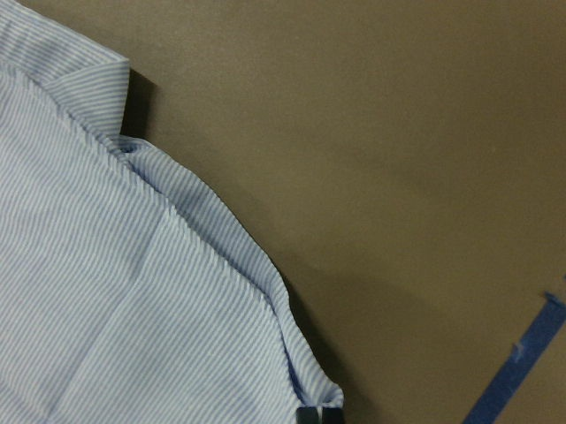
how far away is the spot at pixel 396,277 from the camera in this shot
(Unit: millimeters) 183 millimeters
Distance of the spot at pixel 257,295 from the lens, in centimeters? 18.4 centimeters
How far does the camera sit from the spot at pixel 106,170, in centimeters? 19.9 centimeters
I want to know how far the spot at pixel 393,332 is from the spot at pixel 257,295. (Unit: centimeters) 6.3 centimeters
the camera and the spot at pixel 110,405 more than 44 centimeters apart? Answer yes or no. no
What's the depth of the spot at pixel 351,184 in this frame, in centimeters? 18.8 centimeters
